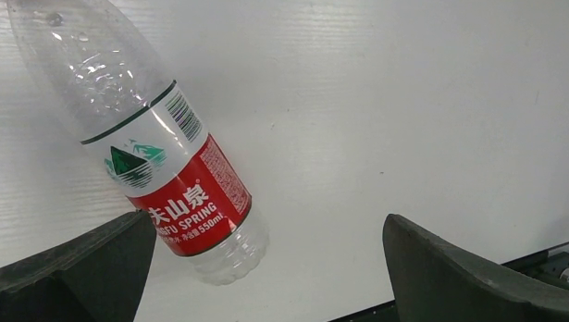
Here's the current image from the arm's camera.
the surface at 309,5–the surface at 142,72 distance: 0.15m
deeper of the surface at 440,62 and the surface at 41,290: the surface at 440,62
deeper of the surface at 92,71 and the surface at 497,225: the surface at 497,225
